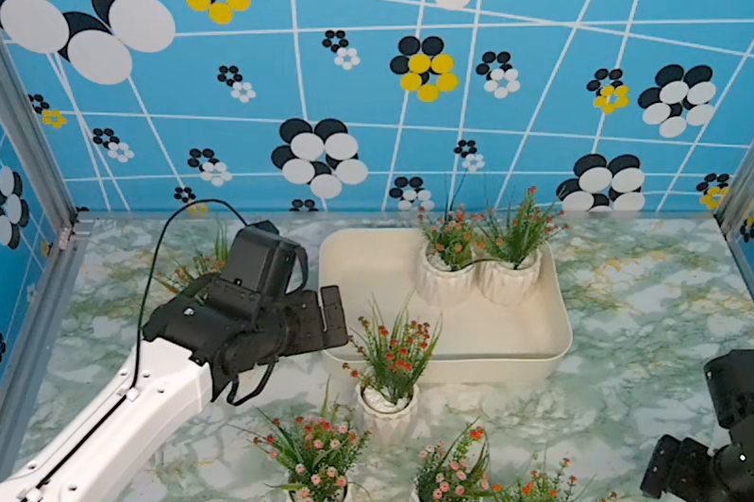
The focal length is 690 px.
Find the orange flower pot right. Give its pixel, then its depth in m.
(534, 221), 1.019 m
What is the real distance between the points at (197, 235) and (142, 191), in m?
0.132
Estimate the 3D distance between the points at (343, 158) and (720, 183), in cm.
65.9
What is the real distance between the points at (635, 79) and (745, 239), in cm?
39.3
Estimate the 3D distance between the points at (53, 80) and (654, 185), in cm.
100.9
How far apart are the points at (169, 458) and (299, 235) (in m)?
0.444
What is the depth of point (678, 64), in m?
1.040
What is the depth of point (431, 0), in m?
0.970
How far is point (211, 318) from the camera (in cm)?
57.7
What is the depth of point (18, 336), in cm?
112.7
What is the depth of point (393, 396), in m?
0.922
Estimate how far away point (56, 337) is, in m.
1.082
